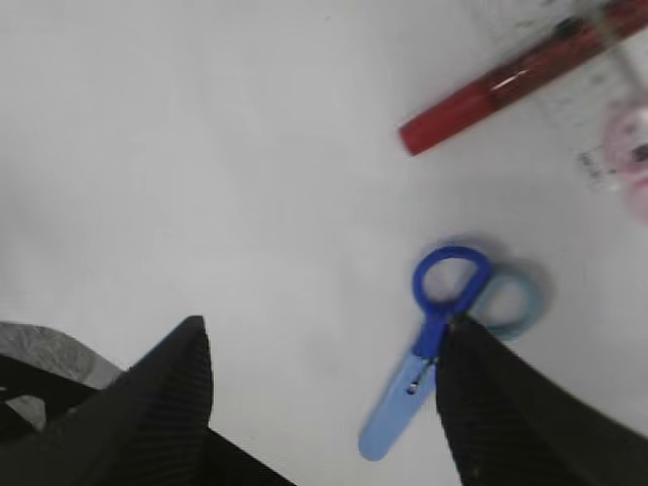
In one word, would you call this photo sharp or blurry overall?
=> Blurry
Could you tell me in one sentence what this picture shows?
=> A close view from above shows a pair of blue scissors, a red pen-like stick and a partly visible clear and pink item on a white surface, with dark gripper fingers at the bottom.
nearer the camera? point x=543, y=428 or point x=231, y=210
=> Point x=543, y=428.
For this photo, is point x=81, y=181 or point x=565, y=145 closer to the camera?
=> Point x=565, y=145.
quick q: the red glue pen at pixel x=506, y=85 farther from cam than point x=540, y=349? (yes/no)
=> No.
